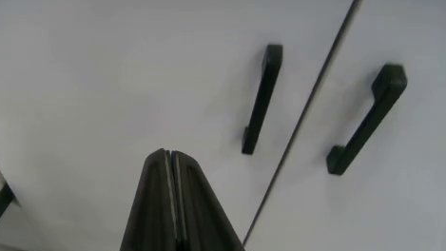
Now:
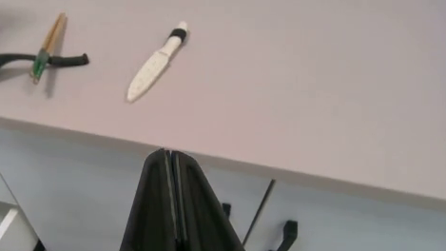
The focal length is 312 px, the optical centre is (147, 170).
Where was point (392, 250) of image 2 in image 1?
out of view
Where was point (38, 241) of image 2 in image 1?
[5, 186]
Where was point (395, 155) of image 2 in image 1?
out of view
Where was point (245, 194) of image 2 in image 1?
[308, 27]
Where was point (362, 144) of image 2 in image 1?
out of view
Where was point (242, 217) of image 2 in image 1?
[295, 88]
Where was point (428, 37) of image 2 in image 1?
out of view
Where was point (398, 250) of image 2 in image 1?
out of view
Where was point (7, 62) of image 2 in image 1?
out of view
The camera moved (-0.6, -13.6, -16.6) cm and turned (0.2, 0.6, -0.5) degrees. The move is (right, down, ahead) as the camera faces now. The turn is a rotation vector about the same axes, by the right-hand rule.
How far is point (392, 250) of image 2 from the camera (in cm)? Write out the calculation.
In image 1: out of view, so can't triangulate
Estimated depth ≈ 41.9 cm
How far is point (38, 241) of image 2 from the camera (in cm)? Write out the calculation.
In image 1: (5, 186)
Lens distortion: small
With the camera's turn undone = (5, 186) rotated by (-0.2, -0.6, 0.5) degrees = (1, 186)
Disparity in y = 186 − 241 = -55 px
Pixels from centre = 186 − 170 = 16 px
Depth = (focal length × move down − pixels from centre × move ahead) / disparity = (312 × (-13.6) − 16 × (-16.6)) / (-55) = (-4243.2 − (-265.6)) / (-55) = -3977.6 / (-55) = 72.3 cm
